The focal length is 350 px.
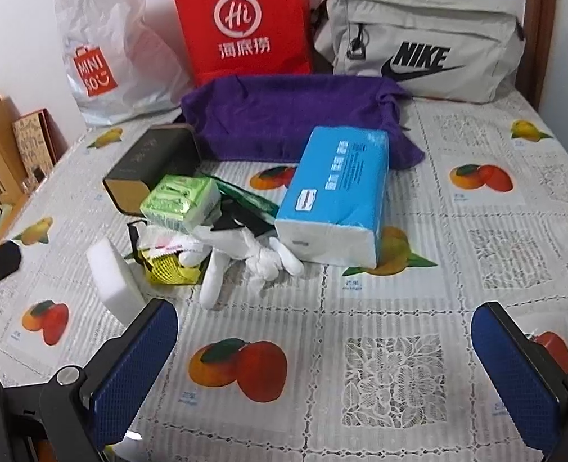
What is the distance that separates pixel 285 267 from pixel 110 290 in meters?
0.161

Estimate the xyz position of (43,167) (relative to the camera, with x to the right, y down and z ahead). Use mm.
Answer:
(-749, -172, 865)

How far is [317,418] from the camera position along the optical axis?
22.9 cm

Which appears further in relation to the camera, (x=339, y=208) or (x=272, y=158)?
(x=272, y=158)

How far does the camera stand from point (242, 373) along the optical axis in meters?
0.264

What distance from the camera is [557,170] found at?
358 millimetres

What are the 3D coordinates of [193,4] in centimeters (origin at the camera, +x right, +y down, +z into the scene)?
(-17.4, -39.2, 50.4)

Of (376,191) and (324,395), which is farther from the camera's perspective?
(376,191)

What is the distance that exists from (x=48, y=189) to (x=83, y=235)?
0.193 metres

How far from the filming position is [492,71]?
461mm

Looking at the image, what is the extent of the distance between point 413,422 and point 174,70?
0.661 meters

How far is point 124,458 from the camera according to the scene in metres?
0.221

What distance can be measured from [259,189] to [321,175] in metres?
0.116

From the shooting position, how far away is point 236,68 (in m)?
0.593

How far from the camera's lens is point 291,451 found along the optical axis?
0.214m

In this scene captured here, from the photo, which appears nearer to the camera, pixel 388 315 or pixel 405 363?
pixel 405 363

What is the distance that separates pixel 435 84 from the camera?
497 millimetres

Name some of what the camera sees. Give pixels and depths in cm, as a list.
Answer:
- white sponge [116, 276]: 28.5 cm
- white plastic bag [110, 45]: 48.3 cm
- purple towel [284, 113]: 53.4 cm
- red paper bag [242, 17]: 51.6 cm
- grey pouch [419, 45]: 46.5 cm
- tabletop [374, 360]: 25.3 cm
